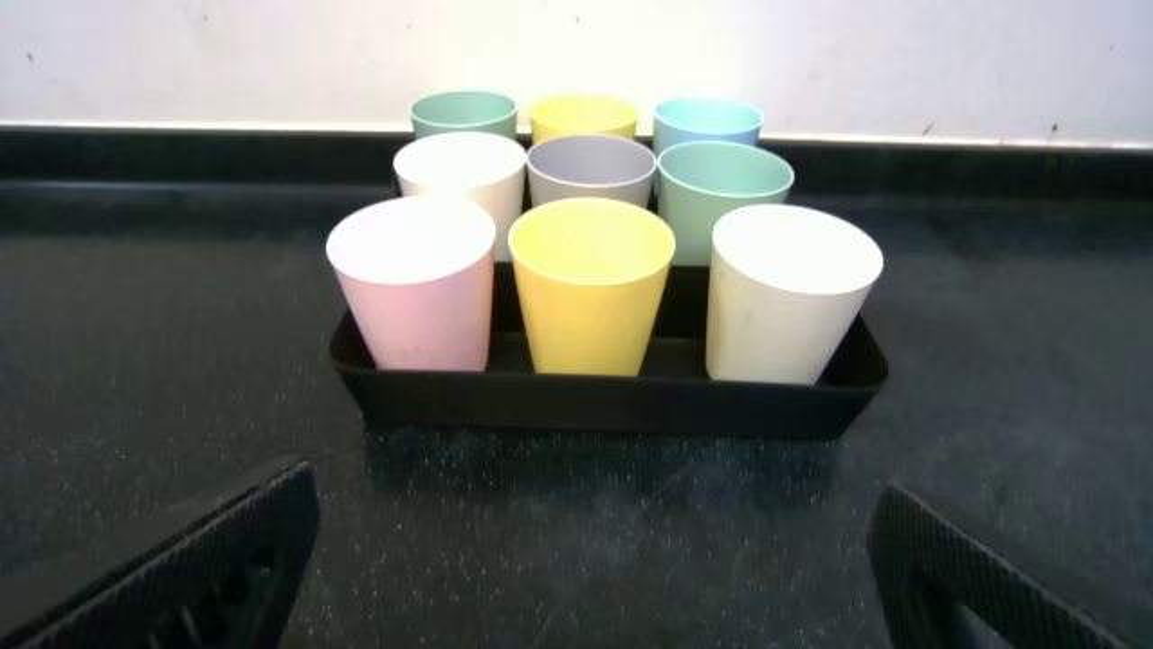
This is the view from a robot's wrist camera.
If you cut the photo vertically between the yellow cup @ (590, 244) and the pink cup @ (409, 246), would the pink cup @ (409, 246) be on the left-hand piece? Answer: yes
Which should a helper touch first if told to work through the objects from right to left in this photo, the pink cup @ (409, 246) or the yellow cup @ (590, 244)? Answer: the yellow cup
